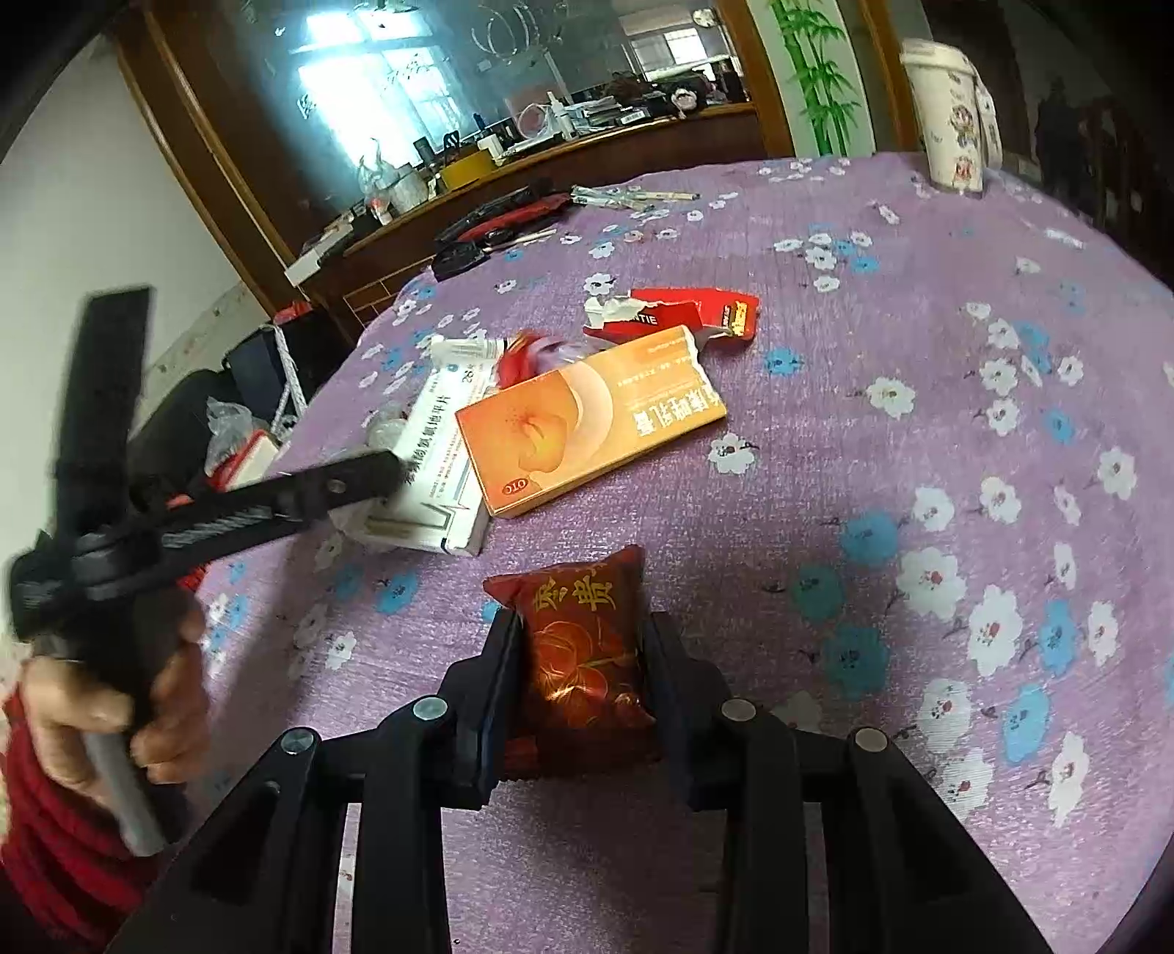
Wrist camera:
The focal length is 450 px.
Would the part of the cloth at (919, 534) survive a crop that discards the left half of the image?
Answer: Yes
Sweeping sideways from the photo's centre, which direction gets you to the cloth at (919, 534) before you hit the edge, left or right?
Answer: Right
